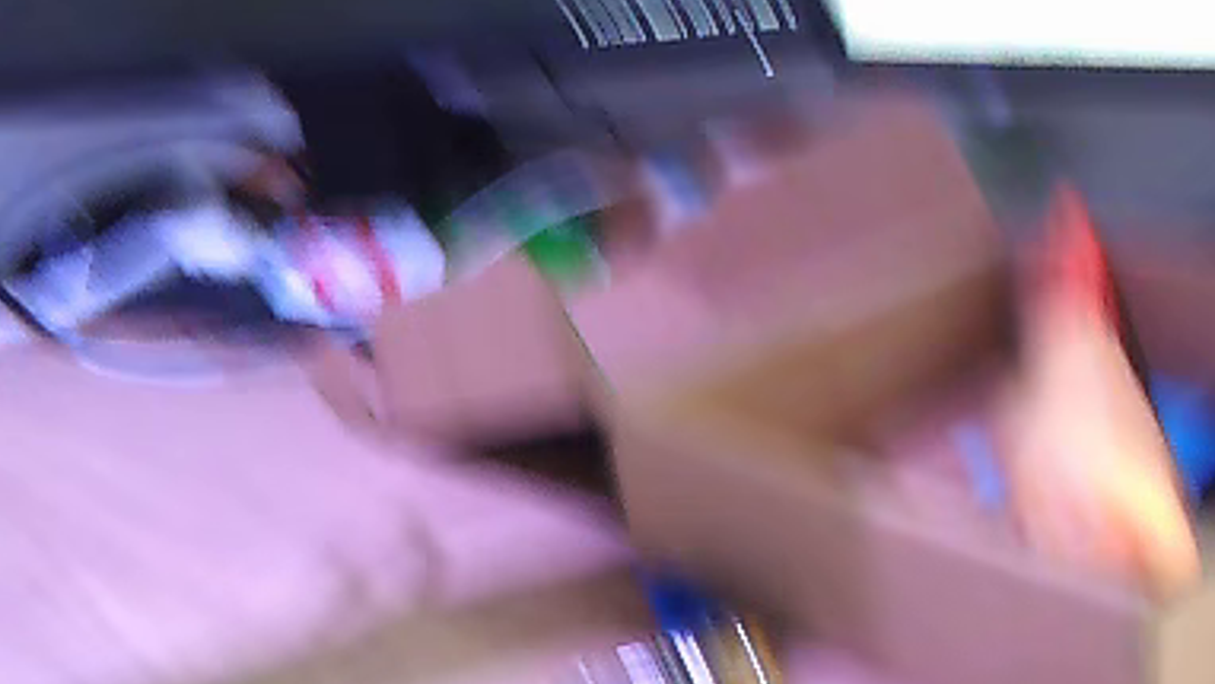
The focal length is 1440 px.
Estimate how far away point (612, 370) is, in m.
0.698
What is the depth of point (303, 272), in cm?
83.2
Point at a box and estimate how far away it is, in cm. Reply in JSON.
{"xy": [491, 361], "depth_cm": 53.5}
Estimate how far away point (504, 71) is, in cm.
78.2
